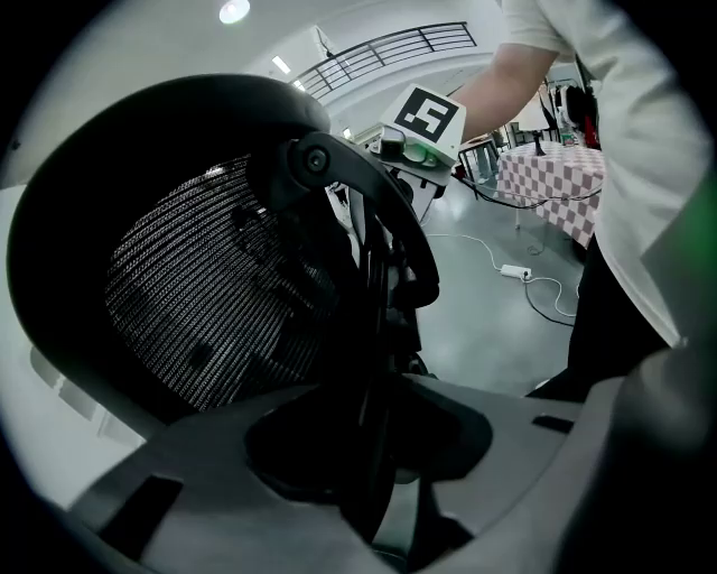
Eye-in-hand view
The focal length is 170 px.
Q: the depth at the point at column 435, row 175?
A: 18.1 cm.
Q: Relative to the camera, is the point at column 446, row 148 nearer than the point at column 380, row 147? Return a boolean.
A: True
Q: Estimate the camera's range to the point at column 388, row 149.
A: 16.7 cm.
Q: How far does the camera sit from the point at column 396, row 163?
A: 18.5 cm.
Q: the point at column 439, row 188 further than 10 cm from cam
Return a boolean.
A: True
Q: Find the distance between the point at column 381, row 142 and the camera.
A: 16.0 cm.
